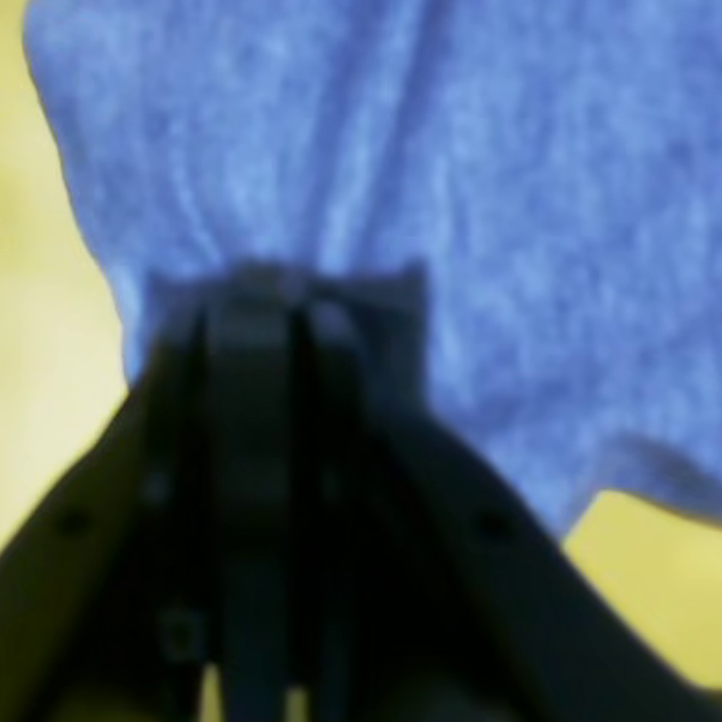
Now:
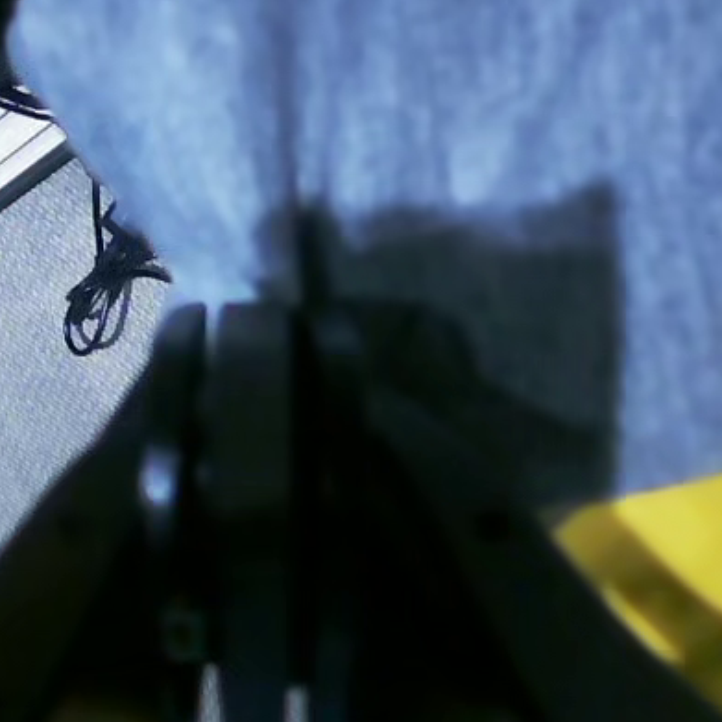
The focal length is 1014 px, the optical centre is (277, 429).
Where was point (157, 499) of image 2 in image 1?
on the gripper
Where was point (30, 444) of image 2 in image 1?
out of view
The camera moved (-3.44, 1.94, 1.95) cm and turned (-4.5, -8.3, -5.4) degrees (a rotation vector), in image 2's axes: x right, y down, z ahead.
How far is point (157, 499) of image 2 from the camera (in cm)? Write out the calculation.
In image 1: it moves with the camera, so can't triangulate
Depth ≈ 8.9 cm
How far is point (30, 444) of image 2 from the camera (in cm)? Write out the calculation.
In image 1: out of view, so can't triangulate
Depth ≈ 108.1 cm
